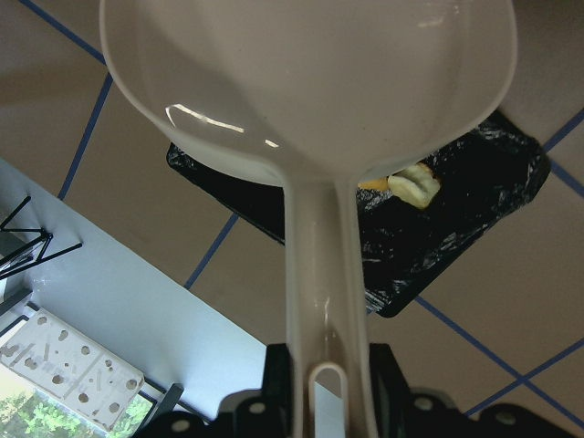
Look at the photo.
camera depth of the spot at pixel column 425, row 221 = 47.0 centimeters.
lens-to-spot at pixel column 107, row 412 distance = 180.6 centimeters.
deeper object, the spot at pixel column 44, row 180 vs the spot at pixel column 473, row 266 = The spot at pixel column 44, row 180.
